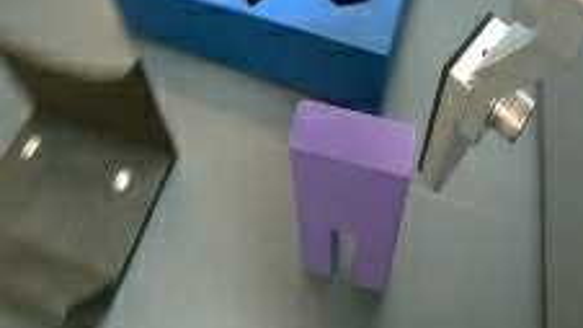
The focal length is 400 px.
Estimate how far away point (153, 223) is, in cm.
26.7
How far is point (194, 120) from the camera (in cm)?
30.5
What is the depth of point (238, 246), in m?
0.258
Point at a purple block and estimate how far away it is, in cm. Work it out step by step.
Location: (352, 171)
Edge pixels: (295, 185), (400, 208)
Size in pixels = sqrt((400 - 295)^2 + (208 - 185)^2) = 107 px
Real size ≈ 4.9 cm
Distance = focal length * real size / size in pixels = 400 * 4.9 / 107 = 18.3 cm
